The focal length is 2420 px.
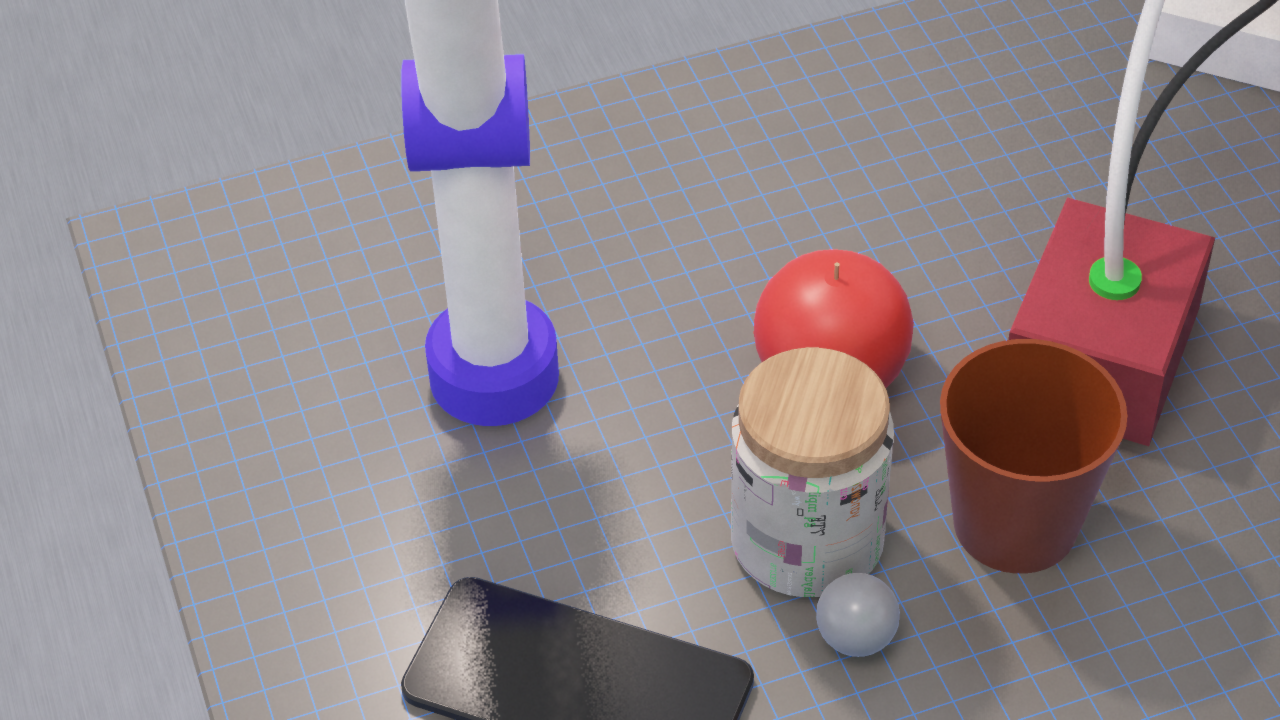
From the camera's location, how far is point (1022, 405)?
3.939ft

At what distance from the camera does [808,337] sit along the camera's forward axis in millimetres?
1217

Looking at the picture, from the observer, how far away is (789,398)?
44.52 inches

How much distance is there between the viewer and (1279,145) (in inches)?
54.70

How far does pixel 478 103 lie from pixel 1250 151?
51.2 centimetres

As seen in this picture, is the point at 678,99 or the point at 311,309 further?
the point at 678,99

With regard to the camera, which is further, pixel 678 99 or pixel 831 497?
pixel 678 99

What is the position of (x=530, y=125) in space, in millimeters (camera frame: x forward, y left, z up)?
(1414, 64, 137)

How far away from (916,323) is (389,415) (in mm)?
287

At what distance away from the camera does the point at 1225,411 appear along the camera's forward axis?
4.137 ft

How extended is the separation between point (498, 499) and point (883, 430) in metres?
0.220

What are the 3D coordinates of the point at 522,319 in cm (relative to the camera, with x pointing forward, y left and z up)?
(123.8, 6.0, 2.1)

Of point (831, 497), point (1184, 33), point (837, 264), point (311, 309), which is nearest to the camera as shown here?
point (831, 497)

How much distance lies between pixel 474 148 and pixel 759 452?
19.3 centimetres

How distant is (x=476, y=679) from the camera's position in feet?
3.782

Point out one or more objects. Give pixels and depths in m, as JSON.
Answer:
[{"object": "ball", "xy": [857, 614], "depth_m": 1.138}, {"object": "cup", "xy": [1030, 434], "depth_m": 1.212}]

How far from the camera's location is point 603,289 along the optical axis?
1.327 m

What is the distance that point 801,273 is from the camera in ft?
4.043
